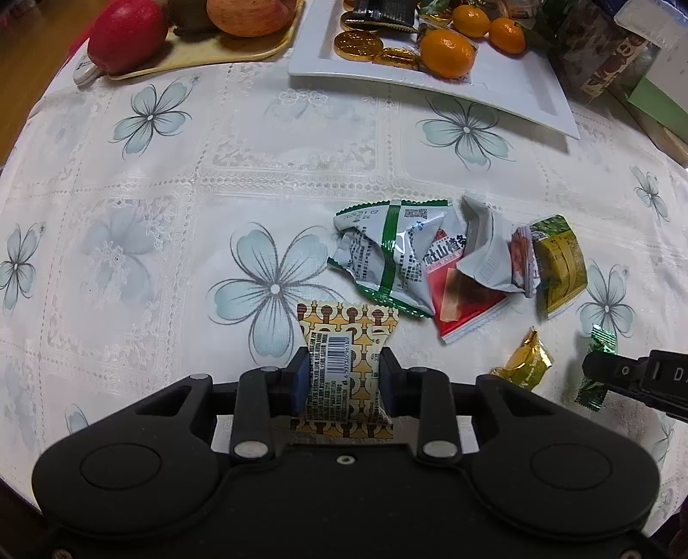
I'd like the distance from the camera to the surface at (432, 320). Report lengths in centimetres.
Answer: Approximately 18.4 centimetres.
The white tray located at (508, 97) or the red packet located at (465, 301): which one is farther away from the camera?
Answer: The white tray.
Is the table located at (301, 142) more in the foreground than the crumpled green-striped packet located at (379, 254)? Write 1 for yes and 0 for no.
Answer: 0
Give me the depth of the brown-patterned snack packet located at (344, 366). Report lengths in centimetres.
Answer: Approximately 14.6 centimetres.
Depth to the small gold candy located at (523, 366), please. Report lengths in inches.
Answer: Approximately 6.5 inches.
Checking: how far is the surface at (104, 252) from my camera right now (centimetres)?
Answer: Approximately 17.7 centimetres.
